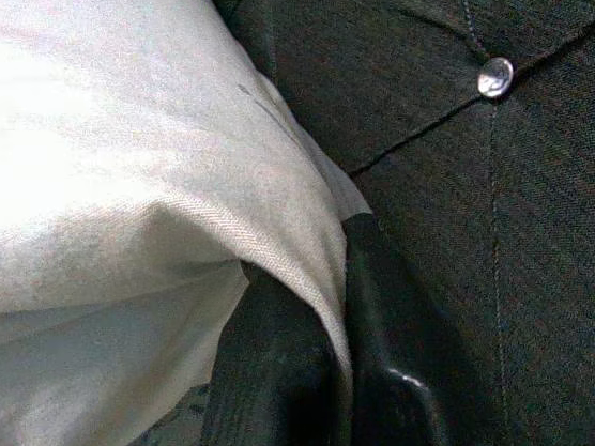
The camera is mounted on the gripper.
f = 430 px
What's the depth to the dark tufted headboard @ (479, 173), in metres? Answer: 0.203 metres
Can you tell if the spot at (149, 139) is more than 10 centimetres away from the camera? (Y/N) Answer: N
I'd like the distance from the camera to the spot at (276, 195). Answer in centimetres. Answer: 7.4 centimetres
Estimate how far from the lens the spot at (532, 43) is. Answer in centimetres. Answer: 17.2 centimetres
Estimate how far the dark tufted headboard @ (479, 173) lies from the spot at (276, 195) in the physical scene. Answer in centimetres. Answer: 15.7 centimetres
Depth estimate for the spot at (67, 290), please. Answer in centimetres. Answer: 7.3 centimetres
